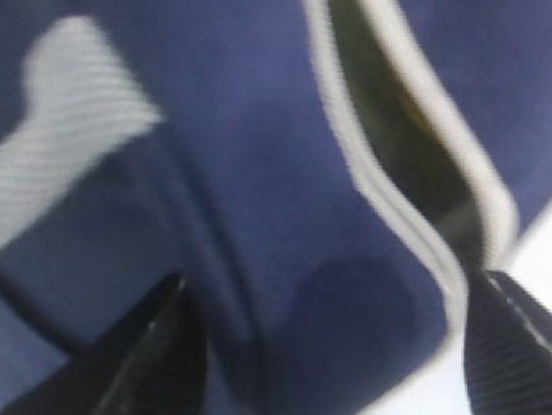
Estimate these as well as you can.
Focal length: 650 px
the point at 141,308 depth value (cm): 10
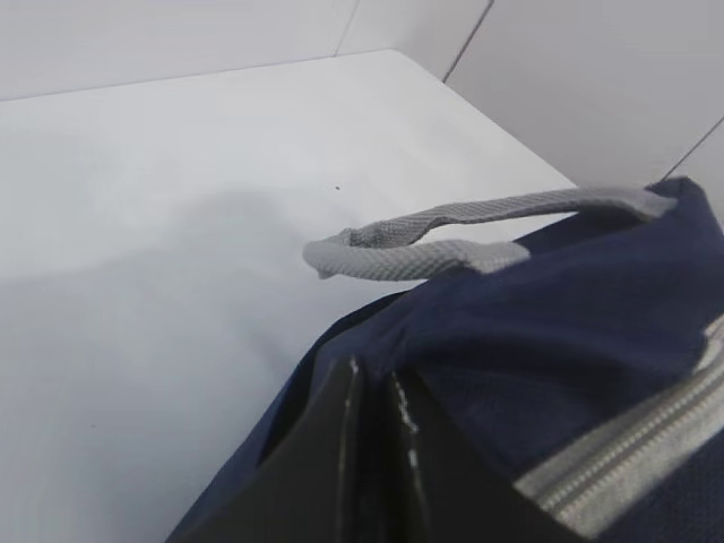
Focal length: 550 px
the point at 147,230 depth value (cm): 37
